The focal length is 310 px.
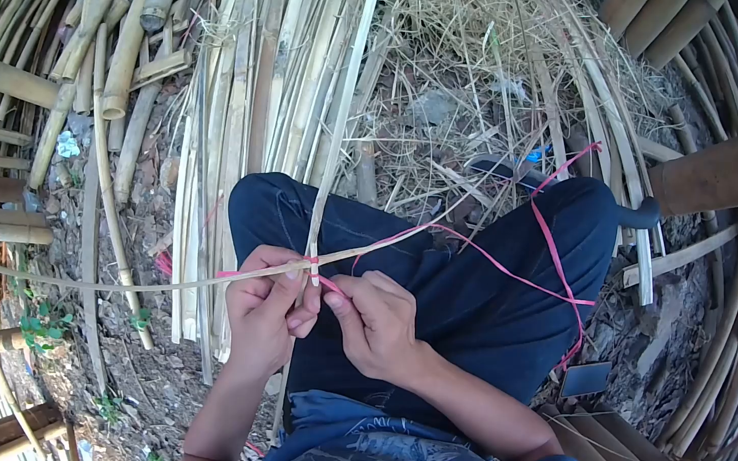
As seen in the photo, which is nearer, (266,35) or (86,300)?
(266,35)

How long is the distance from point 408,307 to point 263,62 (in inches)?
21.67

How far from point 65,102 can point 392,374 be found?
1.175 meters

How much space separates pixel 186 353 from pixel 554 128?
1005 mm

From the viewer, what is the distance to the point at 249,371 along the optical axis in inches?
9.38

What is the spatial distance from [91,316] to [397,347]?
0.978 m

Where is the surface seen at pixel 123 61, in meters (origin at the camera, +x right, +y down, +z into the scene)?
(-0.568, -0.415, 0.491)

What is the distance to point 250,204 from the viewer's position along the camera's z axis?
0.446m

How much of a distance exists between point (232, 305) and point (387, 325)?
0.131 metres

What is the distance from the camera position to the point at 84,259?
2.193 feet

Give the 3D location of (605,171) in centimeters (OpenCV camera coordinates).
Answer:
(44.5, -10.5, 44.8)

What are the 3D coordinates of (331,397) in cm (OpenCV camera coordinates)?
(-4.4, 22.9, 38.3)

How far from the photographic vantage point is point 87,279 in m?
0.677

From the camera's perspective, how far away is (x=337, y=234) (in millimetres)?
481

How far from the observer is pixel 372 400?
366mm

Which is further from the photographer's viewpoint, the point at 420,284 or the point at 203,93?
the point at 203,93

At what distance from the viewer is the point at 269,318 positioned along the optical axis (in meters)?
0.230

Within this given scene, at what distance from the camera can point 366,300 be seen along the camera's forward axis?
25.2 centimetres

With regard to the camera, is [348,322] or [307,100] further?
[307,100]

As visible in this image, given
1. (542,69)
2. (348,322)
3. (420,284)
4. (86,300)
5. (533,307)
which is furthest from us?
(86,300)

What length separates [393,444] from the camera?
0.287 m

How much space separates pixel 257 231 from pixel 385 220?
0.660 ft

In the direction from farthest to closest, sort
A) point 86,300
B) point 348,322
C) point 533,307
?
point 86,300 > point 533,307 > point 348,322
